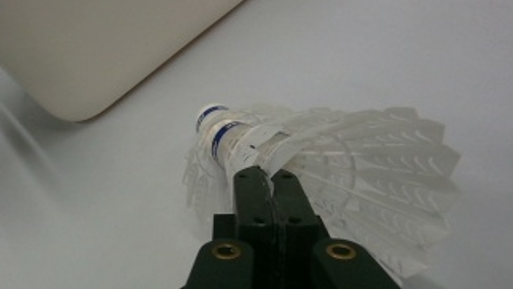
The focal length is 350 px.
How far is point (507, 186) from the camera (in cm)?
14.4
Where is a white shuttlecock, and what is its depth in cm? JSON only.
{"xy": [370, 158], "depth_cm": 12.1}
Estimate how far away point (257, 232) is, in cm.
7.8
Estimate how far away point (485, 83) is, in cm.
18.0
